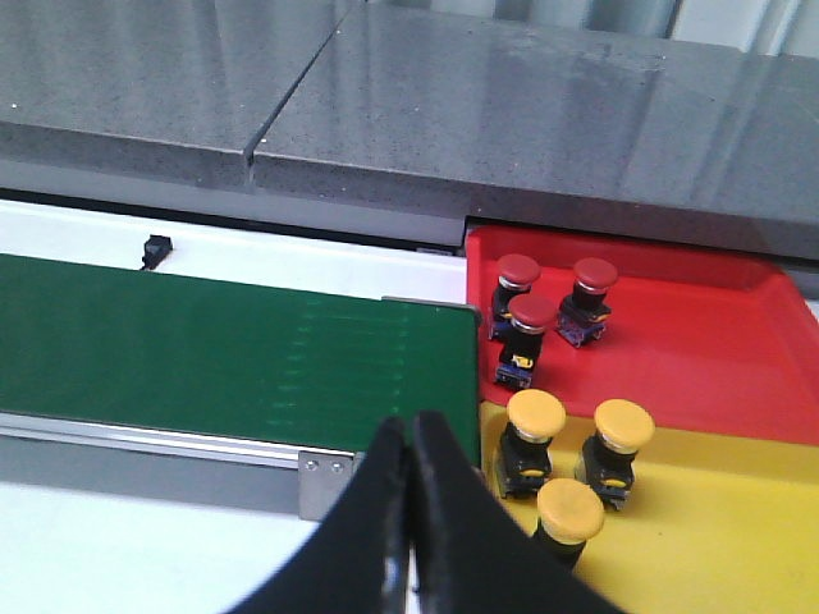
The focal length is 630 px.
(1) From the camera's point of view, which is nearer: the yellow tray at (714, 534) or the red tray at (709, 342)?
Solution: The yellow tray
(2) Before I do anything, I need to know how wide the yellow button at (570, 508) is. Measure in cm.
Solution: Roughly 3.6 cm
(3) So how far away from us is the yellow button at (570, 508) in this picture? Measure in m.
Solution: Roughly 0.355 m
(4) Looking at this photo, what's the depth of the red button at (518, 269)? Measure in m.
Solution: Roughly 0.533 m
